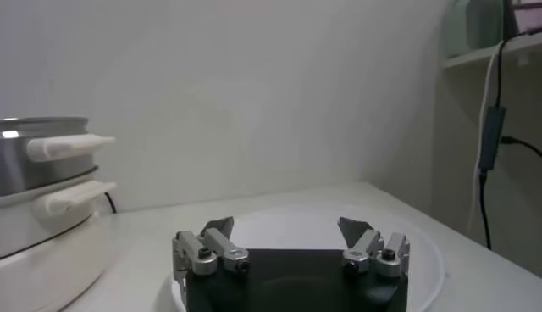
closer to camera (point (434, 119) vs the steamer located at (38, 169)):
steamer located at (38, 169)
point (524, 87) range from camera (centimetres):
70.0
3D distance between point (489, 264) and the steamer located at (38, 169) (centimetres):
51.2
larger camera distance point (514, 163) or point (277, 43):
point (514, 163)
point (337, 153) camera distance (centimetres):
71.0
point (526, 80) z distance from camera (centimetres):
69.7
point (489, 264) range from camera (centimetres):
32.5
